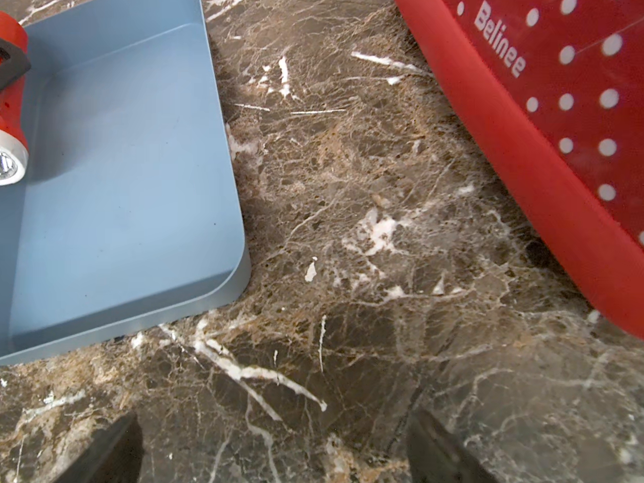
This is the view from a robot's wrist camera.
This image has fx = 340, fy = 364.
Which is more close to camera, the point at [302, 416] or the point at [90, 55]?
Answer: point at [302, 416]
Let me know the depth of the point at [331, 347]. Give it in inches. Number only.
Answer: 7.4
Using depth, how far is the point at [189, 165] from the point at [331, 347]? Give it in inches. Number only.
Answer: 6.1
